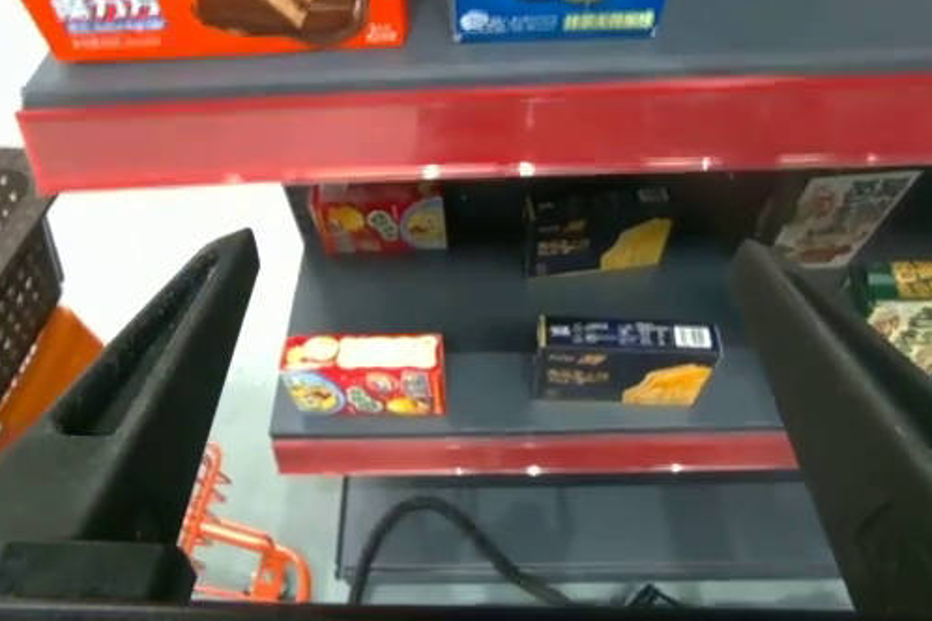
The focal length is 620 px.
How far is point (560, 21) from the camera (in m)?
0.27
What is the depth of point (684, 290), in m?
0.70
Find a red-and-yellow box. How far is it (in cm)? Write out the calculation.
Position in the image: (347, 375)
Edge pixels: (281, 375), (442, 375)
Apparent span = 442 - 281 = 161 px
Physical span ~ 14.9 cm
Depth = focal length * physical span / apparent span = 620 * 14.9 / 161 = 57.4 cm
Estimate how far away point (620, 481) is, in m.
0.96
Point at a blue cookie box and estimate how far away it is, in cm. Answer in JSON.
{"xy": [493, 15], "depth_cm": 27.1}
